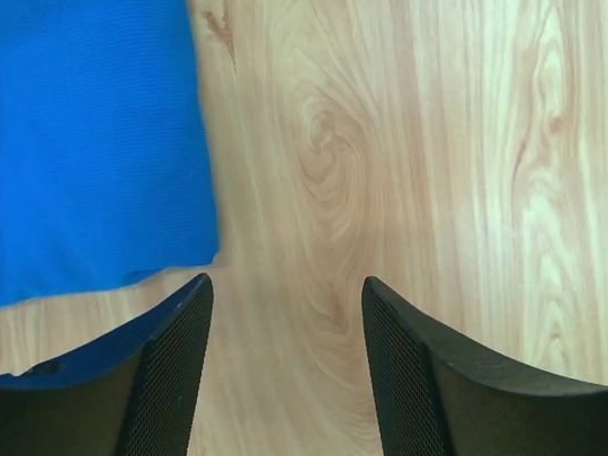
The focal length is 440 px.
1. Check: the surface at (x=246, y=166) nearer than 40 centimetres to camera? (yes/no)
yes
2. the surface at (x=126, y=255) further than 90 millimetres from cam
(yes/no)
yes
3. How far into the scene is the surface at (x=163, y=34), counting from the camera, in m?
Depth: 0.177 metres.
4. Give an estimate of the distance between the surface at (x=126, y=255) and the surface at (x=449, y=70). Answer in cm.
Approximately 15.6 centimetres.
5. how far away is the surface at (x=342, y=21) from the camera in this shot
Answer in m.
Roughly 0.181 metres from the viewpoint.
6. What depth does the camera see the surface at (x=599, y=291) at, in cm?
Around 18.0 centimetres.
